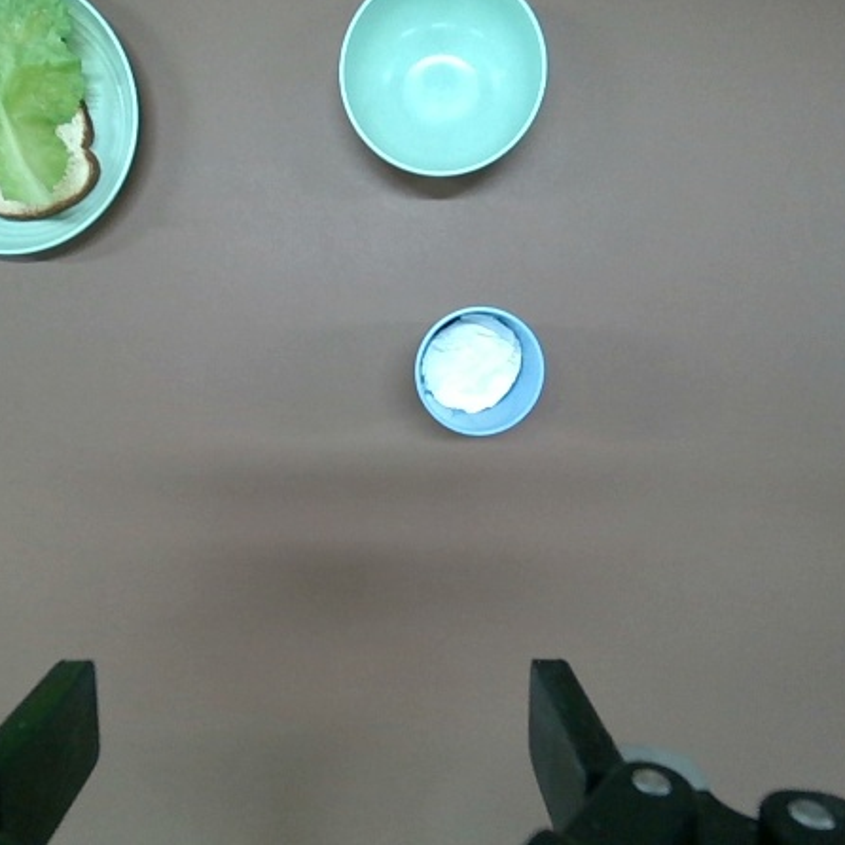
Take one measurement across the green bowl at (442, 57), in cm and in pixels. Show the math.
Actual size ≈ 13.9 cm
Edges: (340, 69), (546, 69)
Size in the image = 546 - 340 = 206 px
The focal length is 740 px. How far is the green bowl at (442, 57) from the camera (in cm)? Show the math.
Distance = focal length * actual size / size in the image = 740 * 13.9 / 206 = 49.9 cm
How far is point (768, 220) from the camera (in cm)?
53.2
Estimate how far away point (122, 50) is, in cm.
51.2
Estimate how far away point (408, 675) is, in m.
0.587
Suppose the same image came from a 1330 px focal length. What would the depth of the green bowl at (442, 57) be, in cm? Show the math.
Distance = focal length * actual size / size in the image = 1330 * 13.9 / 206 = 89.7 cm
